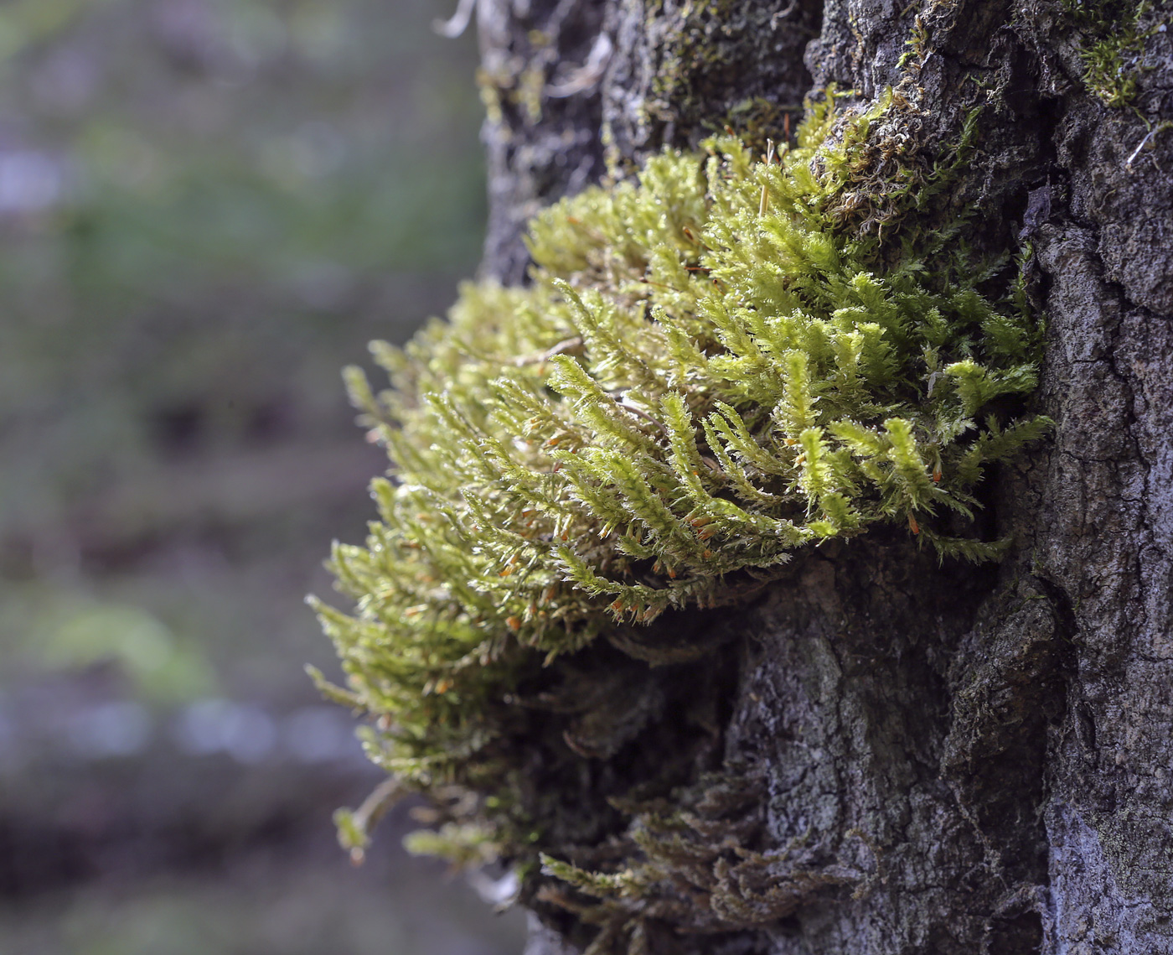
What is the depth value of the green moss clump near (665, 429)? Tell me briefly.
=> Its depth is about 13.9 centimetres.
